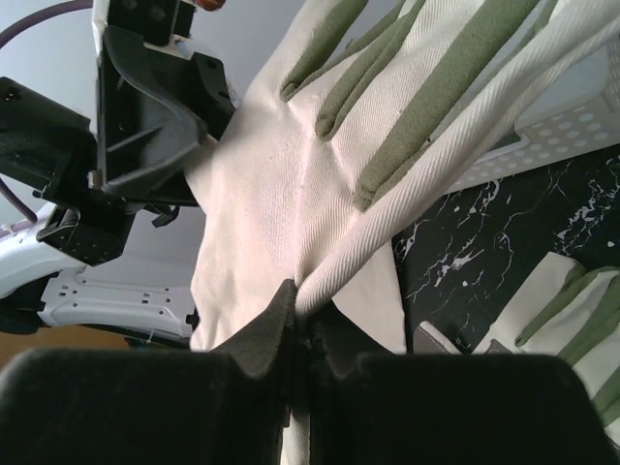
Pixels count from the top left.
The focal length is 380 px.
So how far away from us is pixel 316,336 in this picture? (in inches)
About 3.6 inches.
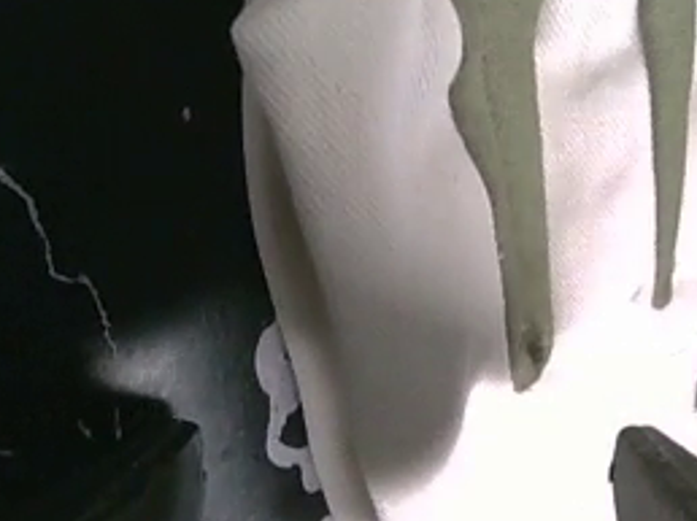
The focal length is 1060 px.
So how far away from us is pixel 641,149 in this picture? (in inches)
About 6.0 inches.
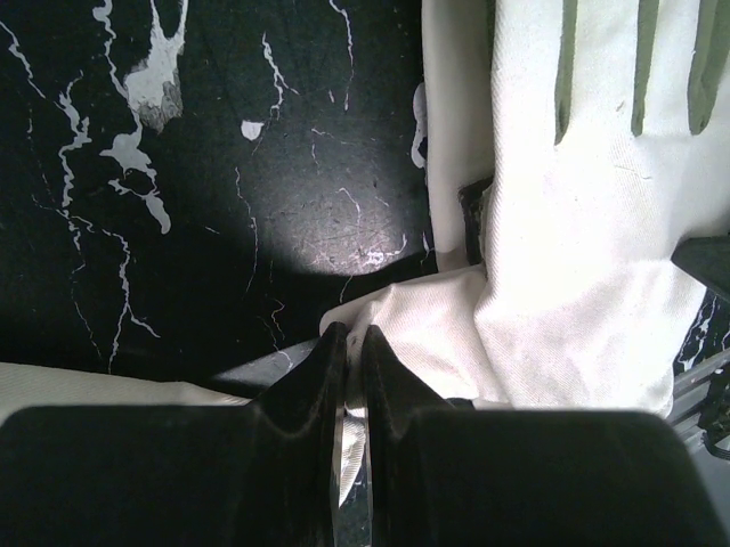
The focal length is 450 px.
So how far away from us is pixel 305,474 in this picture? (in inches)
About 2.1 inches.
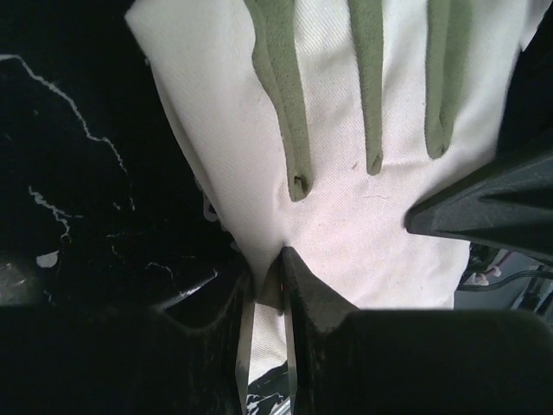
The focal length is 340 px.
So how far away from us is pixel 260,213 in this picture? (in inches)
About 4.7 inches.
